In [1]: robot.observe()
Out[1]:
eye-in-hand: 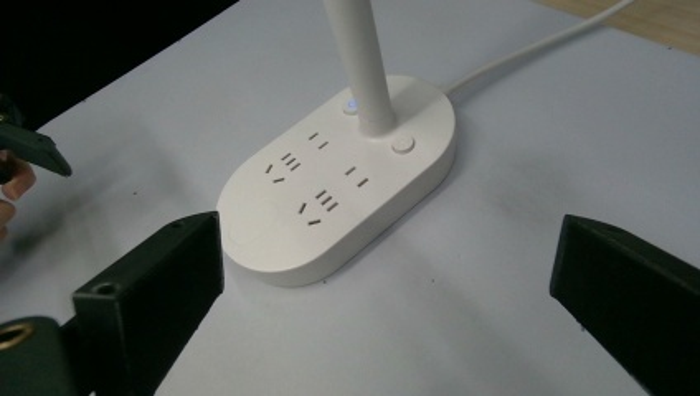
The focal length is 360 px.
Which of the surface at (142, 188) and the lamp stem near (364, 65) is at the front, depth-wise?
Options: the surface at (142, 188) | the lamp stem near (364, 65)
the lamp stem near (364, 65)
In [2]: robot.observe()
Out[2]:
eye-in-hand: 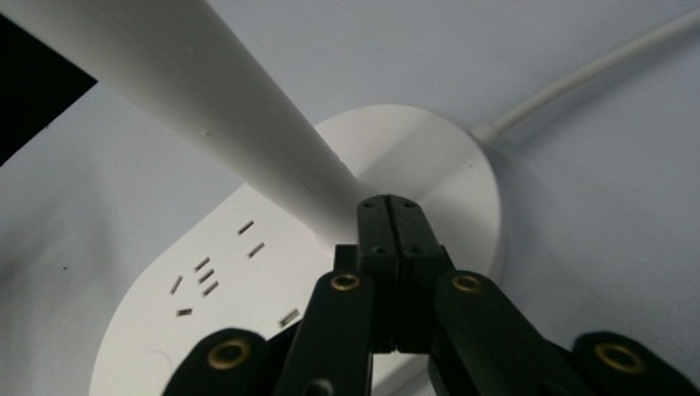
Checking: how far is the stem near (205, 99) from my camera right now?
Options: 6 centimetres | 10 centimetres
6 centimetres
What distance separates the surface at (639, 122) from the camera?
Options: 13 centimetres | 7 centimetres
13 centimetres
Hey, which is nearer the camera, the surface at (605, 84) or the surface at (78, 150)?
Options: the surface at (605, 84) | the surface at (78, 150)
the surface at (605, 84)
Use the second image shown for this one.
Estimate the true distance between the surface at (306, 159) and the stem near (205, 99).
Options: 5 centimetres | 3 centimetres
3 centimetres
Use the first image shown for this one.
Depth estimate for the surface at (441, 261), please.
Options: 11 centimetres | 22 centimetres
22 centimetres
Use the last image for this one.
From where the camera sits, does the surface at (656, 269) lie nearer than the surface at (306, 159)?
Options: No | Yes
No
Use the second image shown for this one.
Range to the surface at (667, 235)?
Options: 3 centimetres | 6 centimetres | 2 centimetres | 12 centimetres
12 centimetres
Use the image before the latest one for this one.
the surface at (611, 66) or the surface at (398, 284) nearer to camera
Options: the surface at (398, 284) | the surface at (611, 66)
the surface at (398, 284)
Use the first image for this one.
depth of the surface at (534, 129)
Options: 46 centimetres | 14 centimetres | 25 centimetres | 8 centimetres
25 centimetres
